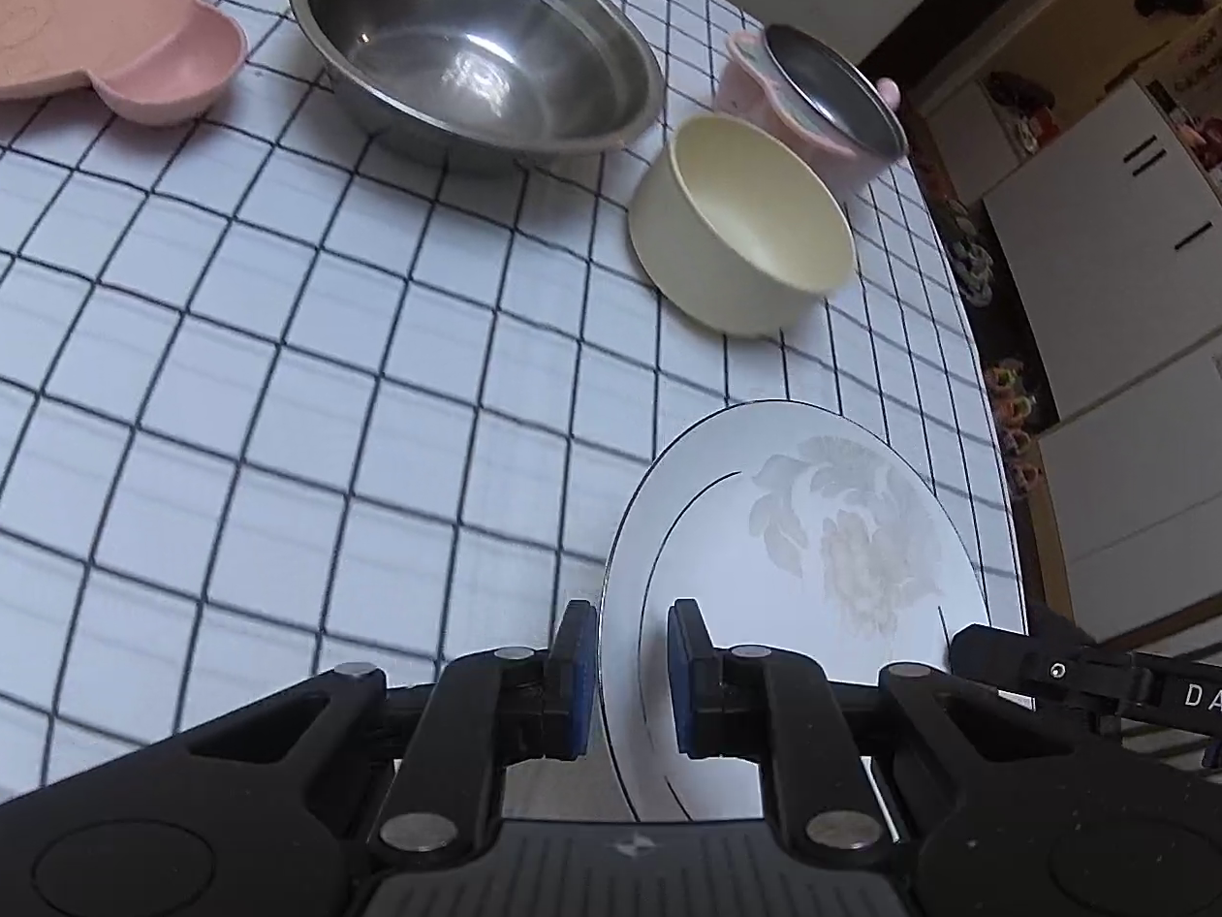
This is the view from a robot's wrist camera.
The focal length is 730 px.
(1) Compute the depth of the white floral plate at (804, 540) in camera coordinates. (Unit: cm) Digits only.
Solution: 19.8
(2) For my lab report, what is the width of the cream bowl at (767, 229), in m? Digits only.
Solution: 0.098
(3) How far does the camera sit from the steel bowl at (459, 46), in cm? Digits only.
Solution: 35.4
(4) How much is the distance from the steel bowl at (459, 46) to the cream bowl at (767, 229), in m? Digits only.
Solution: 0.203
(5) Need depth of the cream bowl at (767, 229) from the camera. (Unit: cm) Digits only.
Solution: 39.2
